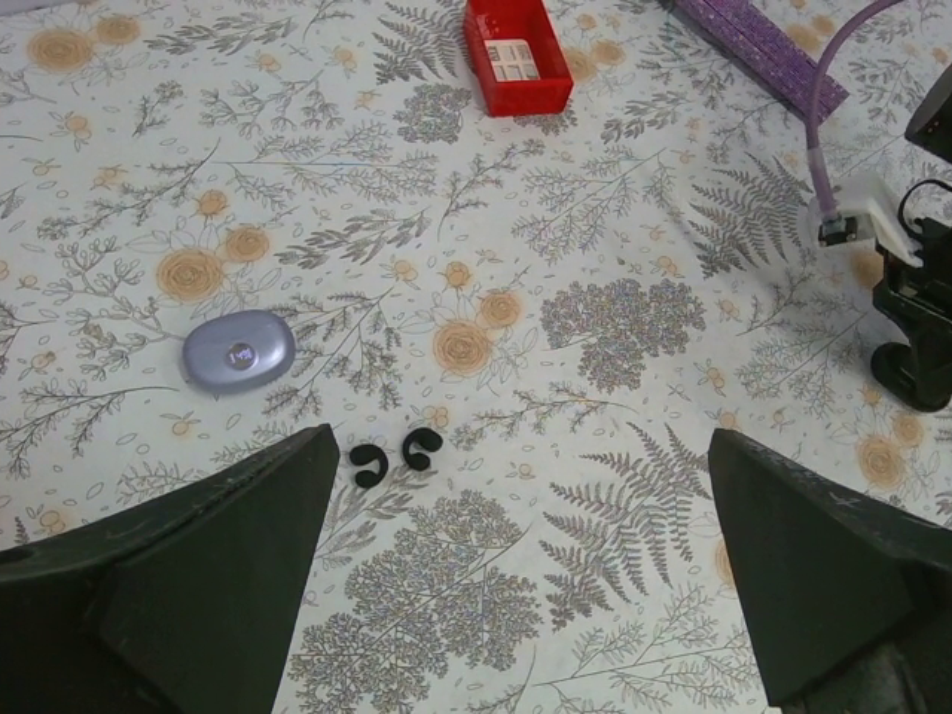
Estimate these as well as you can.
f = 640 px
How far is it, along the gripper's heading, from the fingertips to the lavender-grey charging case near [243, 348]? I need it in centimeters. 16.7 cm
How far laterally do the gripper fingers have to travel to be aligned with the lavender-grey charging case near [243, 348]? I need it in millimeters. 167 mm to the left
